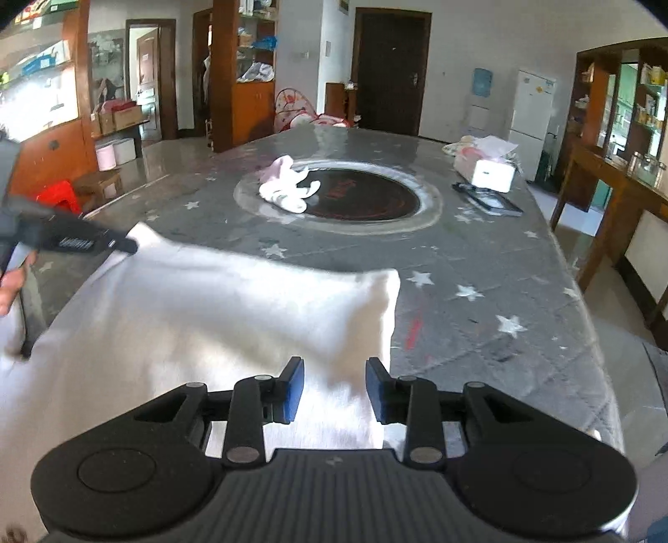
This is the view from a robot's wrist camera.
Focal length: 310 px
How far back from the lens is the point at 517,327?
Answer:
About 23.3 centimetres.
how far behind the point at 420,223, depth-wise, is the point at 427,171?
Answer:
I'd say 20.5 centimetres.
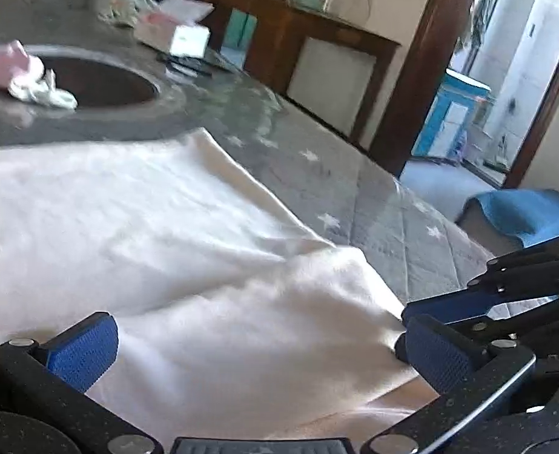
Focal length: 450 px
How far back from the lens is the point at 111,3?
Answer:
About 91.8 centimetres.
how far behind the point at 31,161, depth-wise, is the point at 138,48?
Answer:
I'd say 42.8 centimetres.
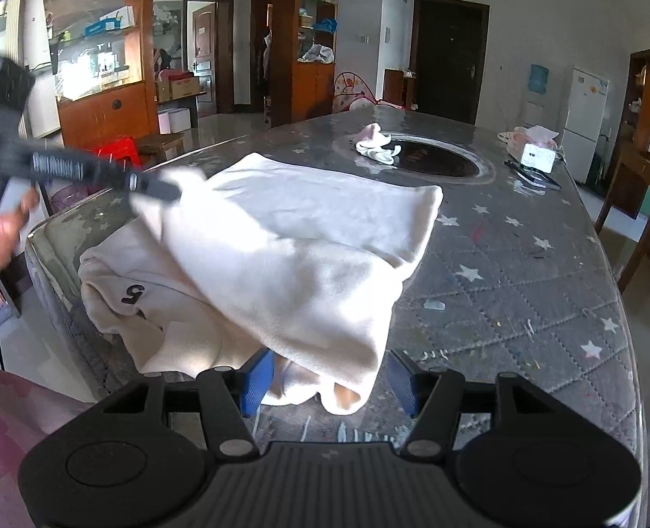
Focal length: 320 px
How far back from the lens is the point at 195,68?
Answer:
About 417.9 centimetres.
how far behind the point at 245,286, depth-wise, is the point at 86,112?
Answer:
I'd say 120.8 centimetres.
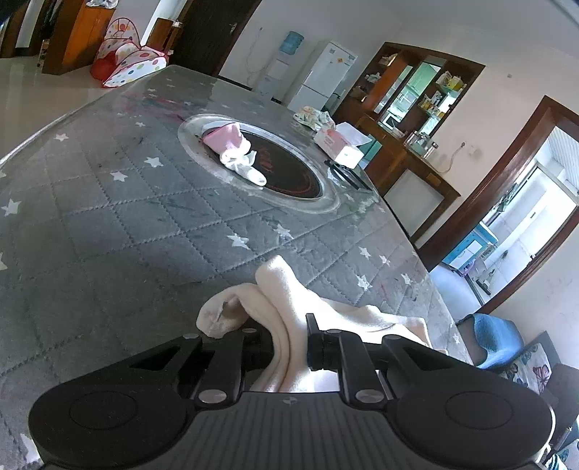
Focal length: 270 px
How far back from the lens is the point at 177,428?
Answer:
About 4.5 centimetres.
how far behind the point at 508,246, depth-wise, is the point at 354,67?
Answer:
I'd say 49.3 centimetres.
